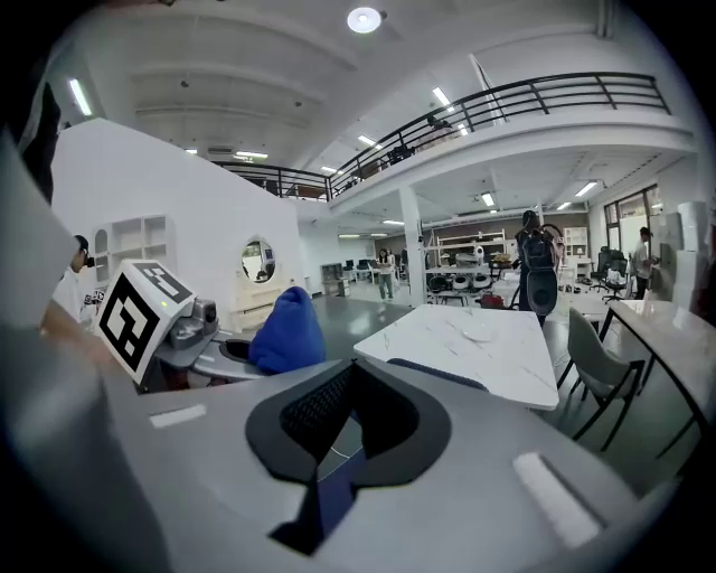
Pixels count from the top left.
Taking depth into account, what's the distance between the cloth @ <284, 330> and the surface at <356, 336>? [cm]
That's roughly 248.6 centimetres.

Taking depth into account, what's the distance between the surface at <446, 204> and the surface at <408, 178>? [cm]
That's roughly 260.5 centimetres.

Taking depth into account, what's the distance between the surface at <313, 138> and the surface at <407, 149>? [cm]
That's roughly 357.1 centimetres.

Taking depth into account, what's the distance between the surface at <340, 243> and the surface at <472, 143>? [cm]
That's roughly 517.6 centimetres.

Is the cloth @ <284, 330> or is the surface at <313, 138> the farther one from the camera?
The surface at <313, 138> is further away.

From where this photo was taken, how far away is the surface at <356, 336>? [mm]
Looks like 2500 millimetres.

